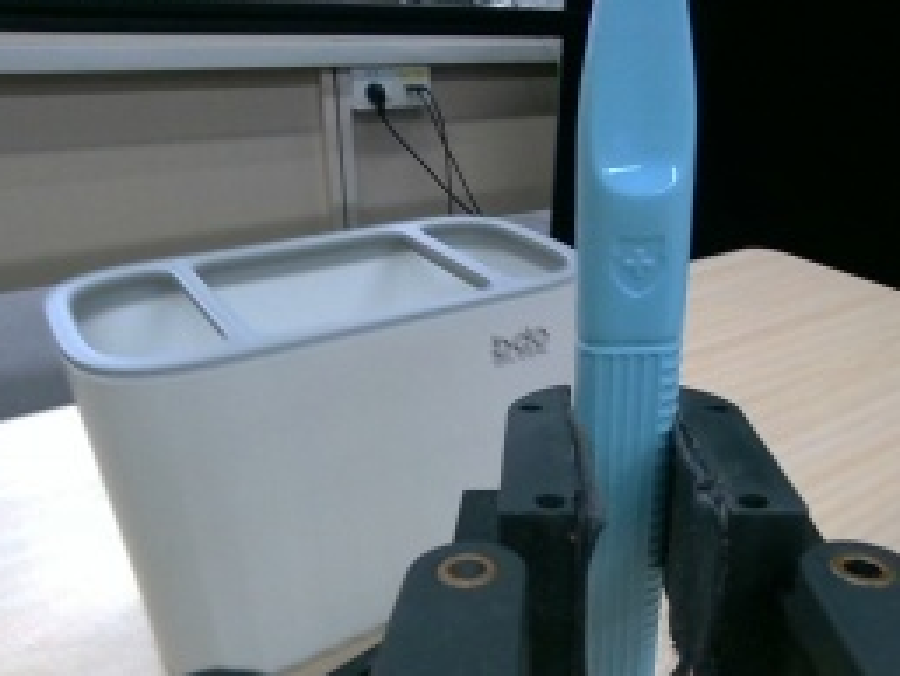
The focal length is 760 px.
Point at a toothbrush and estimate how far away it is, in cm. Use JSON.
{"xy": [635, 99], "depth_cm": 7.0}
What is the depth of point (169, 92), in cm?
136.2
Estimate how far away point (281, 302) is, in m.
0.25
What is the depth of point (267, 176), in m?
1.55
